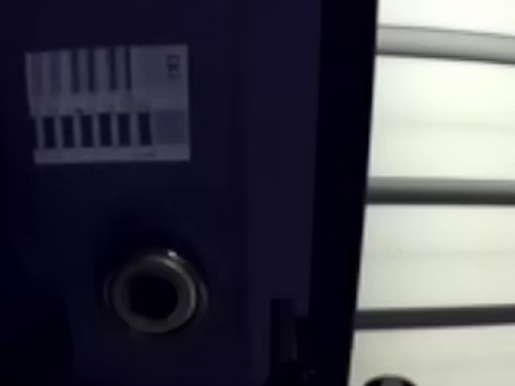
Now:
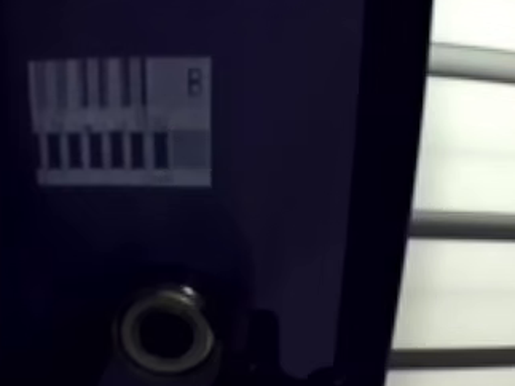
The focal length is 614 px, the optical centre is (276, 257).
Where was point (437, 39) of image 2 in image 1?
[389, 21]
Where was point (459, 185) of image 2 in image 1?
[416, 154]
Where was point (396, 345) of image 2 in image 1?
[363, 306]
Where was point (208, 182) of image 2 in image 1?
[187, 156]
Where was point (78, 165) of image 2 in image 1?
[71, 144]
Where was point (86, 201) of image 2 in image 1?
[79, 178]
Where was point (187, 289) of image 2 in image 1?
[171, 253]
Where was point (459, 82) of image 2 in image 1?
[412, 60]
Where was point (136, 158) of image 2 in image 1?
[123, 137]
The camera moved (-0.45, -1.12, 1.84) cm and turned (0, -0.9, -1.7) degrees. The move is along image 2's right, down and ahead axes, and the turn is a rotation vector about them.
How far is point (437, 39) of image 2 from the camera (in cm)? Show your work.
Same point in image 1: (389, 21)
Lens distortion: too large to triangulate
Depth ≈ 15.6 cm
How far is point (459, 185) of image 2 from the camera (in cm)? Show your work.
Same point in image 1: (416, 154)
Lens distortion: too large to triangulate
Depth ≈ 17.6 cm
